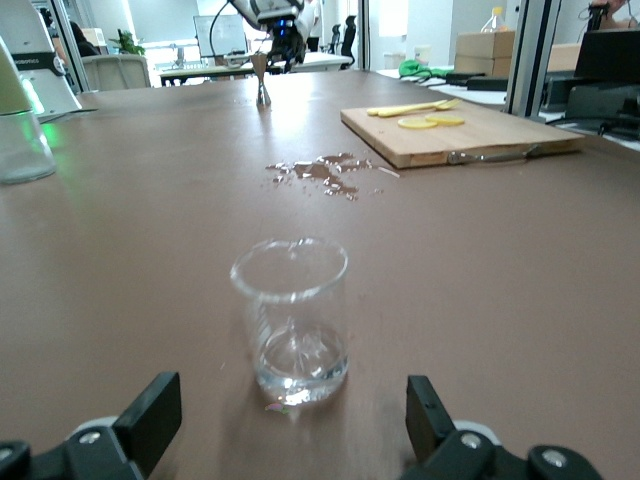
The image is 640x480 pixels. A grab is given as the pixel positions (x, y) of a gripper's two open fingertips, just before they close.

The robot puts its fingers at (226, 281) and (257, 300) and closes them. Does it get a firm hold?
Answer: No

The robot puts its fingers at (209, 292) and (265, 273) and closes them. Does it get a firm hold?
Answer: Yes

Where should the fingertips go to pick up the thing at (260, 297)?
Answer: [[223, 281], [356, 264]]

